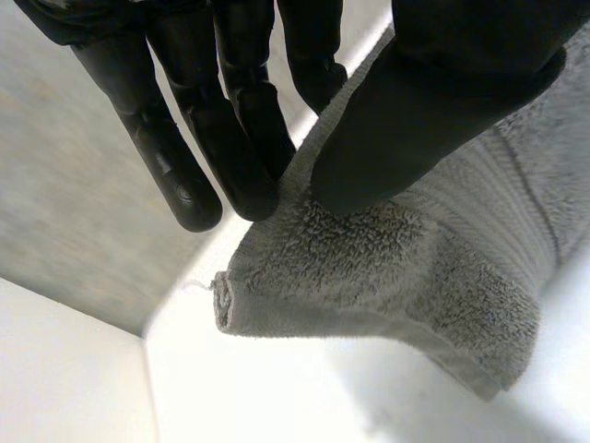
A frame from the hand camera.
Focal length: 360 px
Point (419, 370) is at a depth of 13 inches.
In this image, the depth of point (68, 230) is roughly 27 inches.
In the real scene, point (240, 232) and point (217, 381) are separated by 12 inches, point to point.
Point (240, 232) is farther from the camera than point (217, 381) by 8 inches.
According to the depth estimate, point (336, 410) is 14 inches from the camera.
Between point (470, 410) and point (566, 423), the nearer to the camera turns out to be point (566, 423).
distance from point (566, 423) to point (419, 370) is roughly 4 inches
